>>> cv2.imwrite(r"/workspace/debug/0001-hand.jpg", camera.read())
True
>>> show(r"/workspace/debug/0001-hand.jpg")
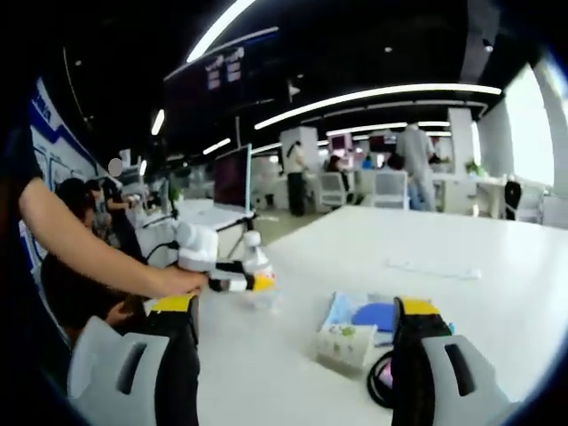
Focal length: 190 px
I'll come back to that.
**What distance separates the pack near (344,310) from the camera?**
Approx. 13.0 in

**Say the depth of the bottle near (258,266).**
Approx. 13.6 in

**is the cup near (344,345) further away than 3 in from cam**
Yep

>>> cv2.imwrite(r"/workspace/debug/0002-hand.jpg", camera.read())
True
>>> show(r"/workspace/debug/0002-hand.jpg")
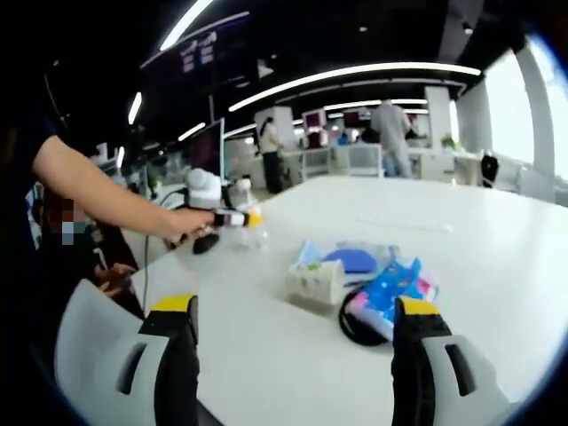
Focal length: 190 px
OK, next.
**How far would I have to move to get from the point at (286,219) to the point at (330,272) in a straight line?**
Approx. 15.1 in

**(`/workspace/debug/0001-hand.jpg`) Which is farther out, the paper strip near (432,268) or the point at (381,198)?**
The point at (381,198)

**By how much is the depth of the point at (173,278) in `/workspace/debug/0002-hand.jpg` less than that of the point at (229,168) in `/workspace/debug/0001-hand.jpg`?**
13.1 in

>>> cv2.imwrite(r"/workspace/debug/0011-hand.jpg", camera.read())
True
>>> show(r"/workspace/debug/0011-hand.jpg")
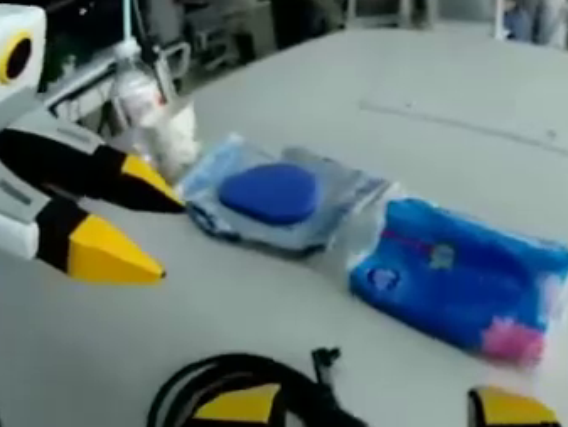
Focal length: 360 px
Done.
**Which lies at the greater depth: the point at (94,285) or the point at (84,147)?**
The point at (94,285)

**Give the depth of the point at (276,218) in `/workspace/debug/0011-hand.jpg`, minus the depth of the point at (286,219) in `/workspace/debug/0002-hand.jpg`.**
-13.1 in

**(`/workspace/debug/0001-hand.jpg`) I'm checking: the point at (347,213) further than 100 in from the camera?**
Nope

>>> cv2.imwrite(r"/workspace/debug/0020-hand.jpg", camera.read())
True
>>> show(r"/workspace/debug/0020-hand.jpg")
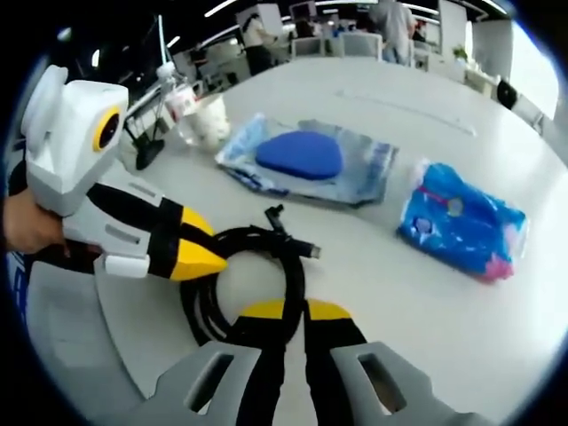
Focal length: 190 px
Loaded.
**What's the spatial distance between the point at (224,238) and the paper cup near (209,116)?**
Approx. 7.0 in

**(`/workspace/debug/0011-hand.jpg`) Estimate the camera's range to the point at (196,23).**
Approx. 170.8 in

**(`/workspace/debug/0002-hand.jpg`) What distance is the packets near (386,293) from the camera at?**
Approx. 8.9 in

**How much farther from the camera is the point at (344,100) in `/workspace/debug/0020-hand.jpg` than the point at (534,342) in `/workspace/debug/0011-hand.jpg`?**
6.4 in

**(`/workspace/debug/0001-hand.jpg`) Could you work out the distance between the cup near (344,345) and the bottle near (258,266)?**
Approx. 8.3 in

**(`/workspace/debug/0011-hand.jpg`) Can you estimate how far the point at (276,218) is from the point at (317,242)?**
Approx. 2.2 in

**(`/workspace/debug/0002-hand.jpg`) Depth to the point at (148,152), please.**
Approx. 148.3 in

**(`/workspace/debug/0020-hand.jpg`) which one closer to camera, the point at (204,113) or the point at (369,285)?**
The point at (369,285)

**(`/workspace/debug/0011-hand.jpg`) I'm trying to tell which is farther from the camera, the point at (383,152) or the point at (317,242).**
The point at (383,152)

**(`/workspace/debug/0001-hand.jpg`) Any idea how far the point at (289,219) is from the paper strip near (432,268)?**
Approx. 139.1 in

